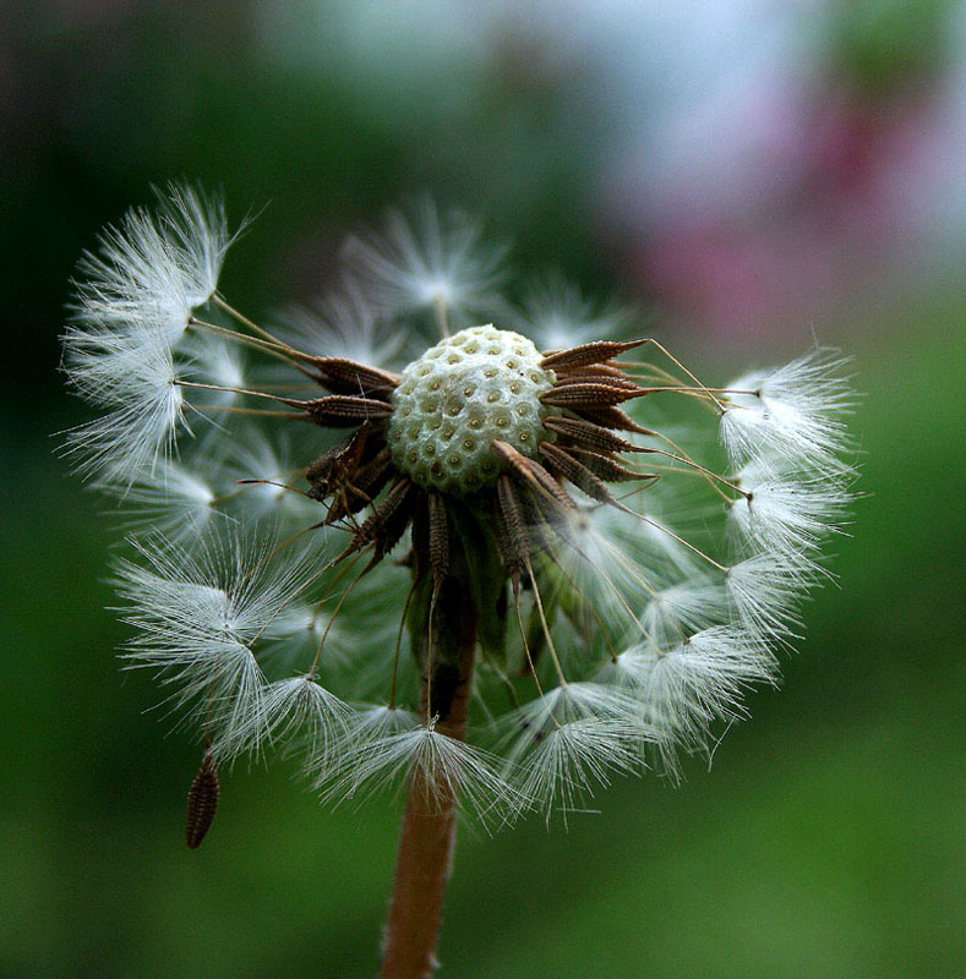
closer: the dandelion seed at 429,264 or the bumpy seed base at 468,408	bumpy seed base
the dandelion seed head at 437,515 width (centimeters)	3
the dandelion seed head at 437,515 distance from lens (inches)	2
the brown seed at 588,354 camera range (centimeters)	6
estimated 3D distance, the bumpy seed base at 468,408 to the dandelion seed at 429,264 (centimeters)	3
